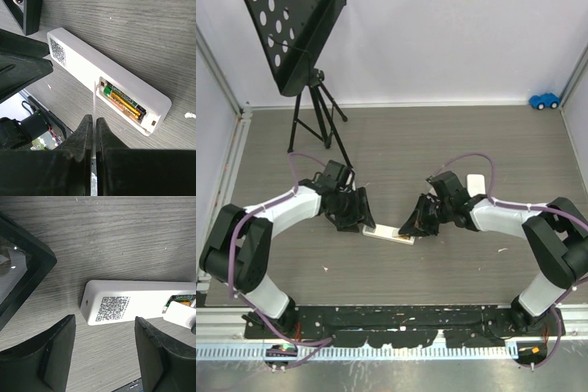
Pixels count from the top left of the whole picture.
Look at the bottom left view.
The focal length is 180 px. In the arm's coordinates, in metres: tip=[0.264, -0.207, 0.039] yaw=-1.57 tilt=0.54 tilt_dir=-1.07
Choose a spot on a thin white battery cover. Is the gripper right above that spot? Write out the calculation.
Thin white battery cover: at (185, 314)
Spot straight below the gripper: (101, 316)
Error right in the picture ≈ 0.089 m
Error up in the picture ≈ -0.021 m
Picture right, in the arm's axes = (cos(yaw), sin(yaw)) = (cos(-1.57), sin(-1.57)) = (0.001, -1.000)
Picture up, in the arm's axes = (-sin(yaw), cos(yaw)) = (1.000, 0.001)
Move = error right × picture right + error up × picture up = 0.089 × (0.001, -1.000) + (-0.021) × (1.000, 0.001) = (-0.021, -0.089) m
New position = tip + move = (0.264, -0.207) + (-0.021, -0.089) = (0.243, -0.296) m
Length of the move = √((-0.021)² + (-0.089)²) = 0.091 m
Lined up (within 0.02 m)? 0.091 ≥ 0.02, so no
